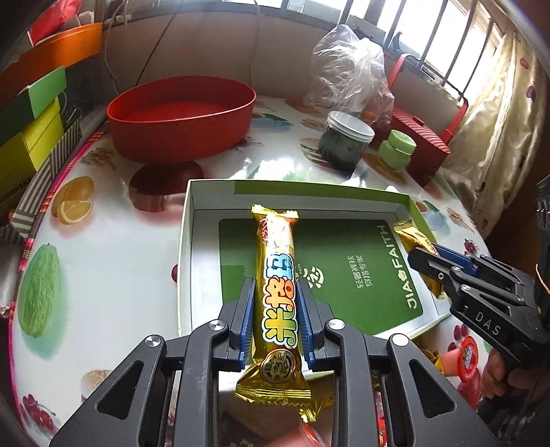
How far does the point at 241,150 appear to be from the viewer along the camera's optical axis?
9.84 inches

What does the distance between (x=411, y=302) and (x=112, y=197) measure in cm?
31.9

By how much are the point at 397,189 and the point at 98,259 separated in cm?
38.4

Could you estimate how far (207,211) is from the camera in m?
0.18

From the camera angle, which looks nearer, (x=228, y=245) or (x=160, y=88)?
(x=228, y=245)

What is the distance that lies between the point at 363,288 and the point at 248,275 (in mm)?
101

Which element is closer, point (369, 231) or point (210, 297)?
point (210, 297)

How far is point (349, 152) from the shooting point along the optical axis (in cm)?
26.5

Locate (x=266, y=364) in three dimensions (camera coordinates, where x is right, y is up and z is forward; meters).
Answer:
(-0.003, -0.057, 0.079)

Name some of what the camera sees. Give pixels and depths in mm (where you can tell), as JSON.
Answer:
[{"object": "red oval tub", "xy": [182, 117]}, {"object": "fruit-print tablecloth", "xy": [113, 261], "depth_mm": 134}, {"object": "long gold snack bar", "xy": [277, 275], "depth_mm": 110}]

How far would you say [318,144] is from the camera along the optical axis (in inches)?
11.45

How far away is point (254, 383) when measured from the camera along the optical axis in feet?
0.25

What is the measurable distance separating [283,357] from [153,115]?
36.5cm

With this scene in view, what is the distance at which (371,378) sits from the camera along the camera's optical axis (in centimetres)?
4.8

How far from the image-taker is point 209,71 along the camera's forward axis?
0.35m

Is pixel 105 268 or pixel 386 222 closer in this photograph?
pixel 105 268

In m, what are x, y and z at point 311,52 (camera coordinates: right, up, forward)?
(0.084, 0.396, 0.340)

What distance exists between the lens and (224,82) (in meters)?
0.29
